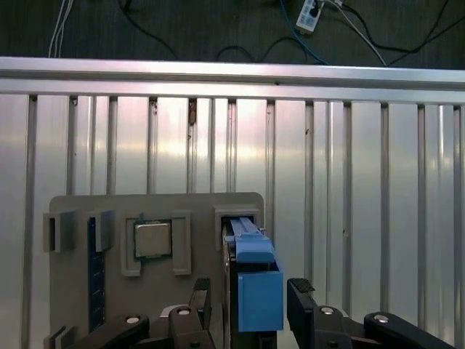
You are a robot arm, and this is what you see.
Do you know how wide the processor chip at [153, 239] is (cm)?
Roughly 3.2 centimetres
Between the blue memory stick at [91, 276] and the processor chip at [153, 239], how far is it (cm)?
Roughly 6.1 centimetres
